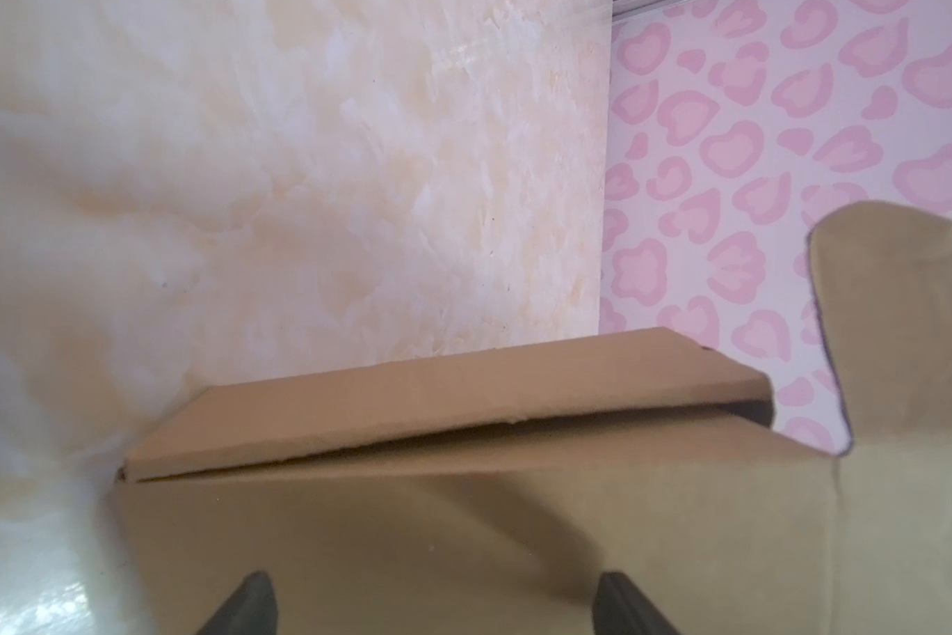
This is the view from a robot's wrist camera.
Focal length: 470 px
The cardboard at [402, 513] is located 17mm from the end effector's fingertips.
